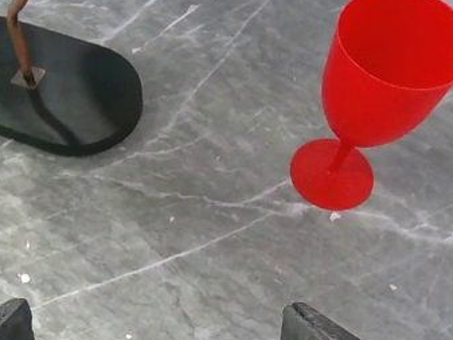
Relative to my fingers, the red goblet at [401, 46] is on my right.
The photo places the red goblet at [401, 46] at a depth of 36.3 cm.
